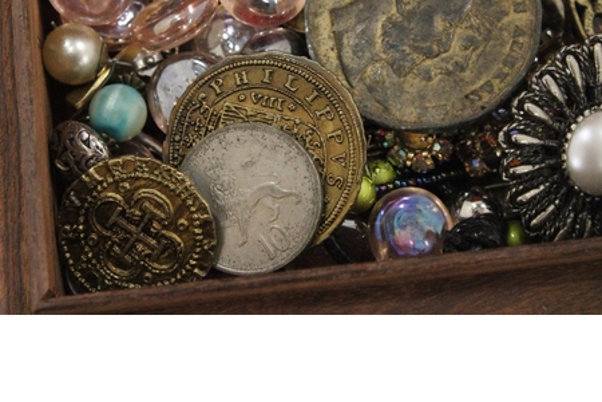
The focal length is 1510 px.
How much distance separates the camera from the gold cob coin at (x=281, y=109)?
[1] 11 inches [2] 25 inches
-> [1]
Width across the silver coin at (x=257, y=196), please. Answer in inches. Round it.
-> 1 inch
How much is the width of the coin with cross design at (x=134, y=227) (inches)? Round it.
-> 1 inch
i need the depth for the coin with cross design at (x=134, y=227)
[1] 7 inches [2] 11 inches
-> [2]
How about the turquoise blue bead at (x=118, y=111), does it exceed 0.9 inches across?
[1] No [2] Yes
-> [1]
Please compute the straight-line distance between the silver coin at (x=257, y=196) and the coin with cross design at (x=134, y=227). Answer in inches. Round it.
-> 1 inch
